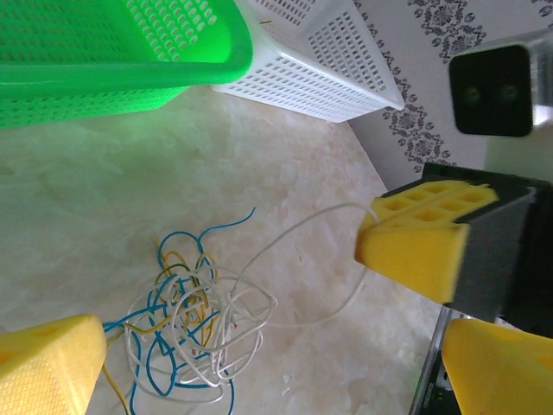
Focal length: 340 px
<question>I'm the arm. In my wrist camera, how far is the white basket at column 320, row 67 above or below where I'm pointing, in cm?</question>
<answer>Estimate: 5 cm up.</answer>
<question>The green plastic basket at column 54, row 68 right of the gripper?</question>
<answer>No</answer>
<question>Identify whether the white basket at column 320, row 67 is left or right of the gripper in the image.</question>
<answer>I'm going with right.</answer>
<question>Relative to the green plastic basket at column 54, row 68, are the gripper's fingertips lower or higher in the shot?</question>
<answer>In the shot, the gripper's fingertips appear lower than the green plastic basket at column 54, row 68.</answer>
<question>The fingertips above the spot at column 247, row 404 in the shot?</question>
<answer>Yes.</answer>
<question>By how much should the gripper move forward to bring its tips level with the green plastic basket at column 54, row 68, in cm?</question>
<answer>Something like 9 cm.</answer>
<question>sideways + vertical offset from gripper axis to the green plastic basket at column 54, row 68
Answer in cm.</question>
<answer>The gripper should go 10 cm left and 6 cm up.</answer>
